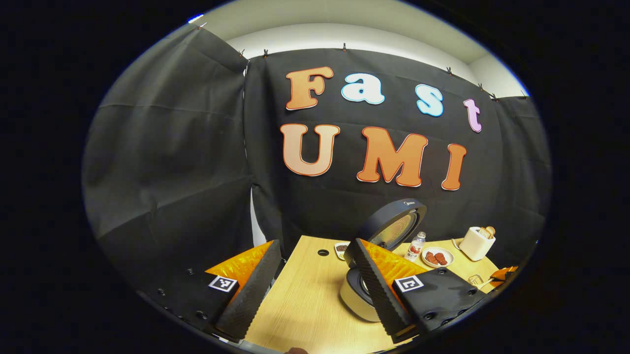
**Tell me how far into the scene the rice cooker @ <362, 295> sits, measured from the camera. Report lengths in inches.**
10.6 in

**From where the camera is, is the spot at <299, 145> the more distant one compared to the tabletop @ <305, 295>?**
yes

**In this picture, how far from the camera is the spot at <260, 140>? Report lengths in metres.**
0.863 m

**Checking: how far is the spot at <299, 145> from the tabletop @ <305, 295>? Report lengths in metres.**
0.784 m

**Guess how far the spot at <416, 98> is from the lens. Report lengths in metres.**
0.610 m

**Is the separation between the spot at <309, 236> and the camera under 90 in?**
yes

